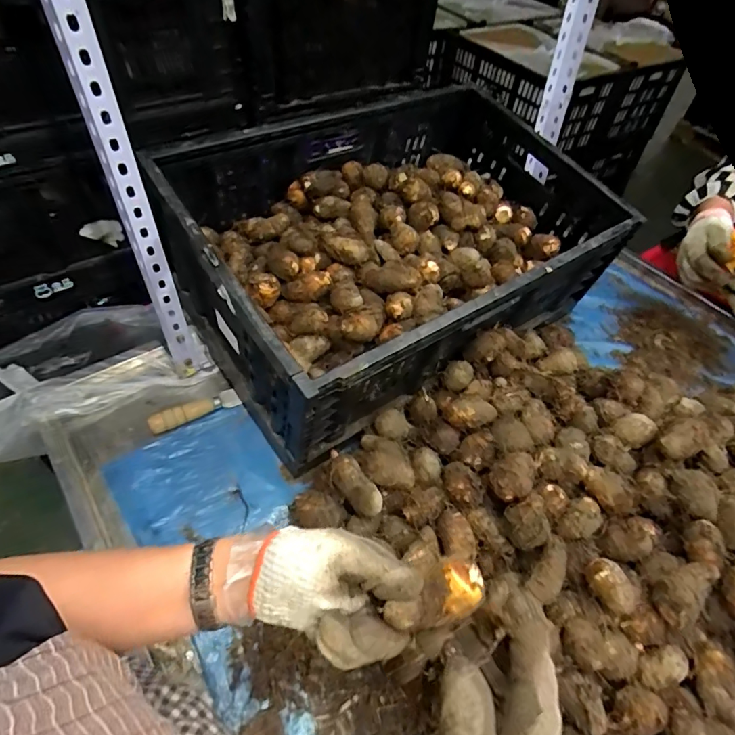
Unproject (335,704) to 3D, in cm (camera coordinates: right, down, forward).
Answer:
(-3.2, 33.3, 46.5)

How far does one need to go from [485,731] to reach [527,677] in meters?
0.042

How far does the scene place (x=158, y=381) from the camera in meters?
0.701

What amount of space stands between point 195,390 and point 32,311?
1.322ft

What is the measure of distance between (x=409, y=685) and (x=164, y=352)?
1.849 feet

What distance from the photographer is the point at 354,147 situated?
77.2 centimetres

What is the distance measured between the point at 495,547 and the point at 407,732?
198 millimetres

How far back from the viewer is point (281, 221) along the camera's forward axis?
72.0 cm

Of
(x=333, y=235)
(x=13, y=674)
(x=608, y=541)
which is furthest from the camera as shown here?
(x=333, y=235)

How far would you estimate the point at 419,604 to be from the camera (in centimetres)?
30.7

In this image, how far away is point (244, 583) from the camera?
0.334m

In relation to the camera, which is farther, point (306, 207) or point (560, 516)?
point (306, 207)

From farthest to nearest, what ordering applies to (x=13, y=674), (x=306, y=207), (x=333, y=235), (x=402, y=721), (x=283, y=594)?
1. (x=306, y=207)
2. (x=333, y=235)
3. (x=402, y=721)
4. (x=283, y=594)
5. (x=13, y=674)

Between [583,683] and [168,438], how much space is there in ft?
1.821

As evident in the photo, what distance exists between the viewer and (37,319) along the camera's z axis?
869 millimetres

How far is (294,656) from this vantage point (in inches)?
18.88

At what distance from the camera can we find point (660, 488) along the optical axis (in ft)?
1.744

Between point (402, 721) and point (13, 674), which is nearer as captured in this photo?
point (13, 674)

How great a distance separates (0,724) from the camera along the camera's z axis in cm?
19.6

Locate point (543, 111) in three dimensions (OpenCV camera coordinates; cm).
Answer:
(30.5, -44.5, 81.6)

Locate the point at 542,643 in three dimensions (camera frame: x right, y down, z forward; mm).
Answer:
(108, 170, 290)

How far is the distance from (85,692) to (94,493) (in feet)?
1.331

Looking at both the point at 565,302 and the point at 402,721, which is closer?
the point at 402,721
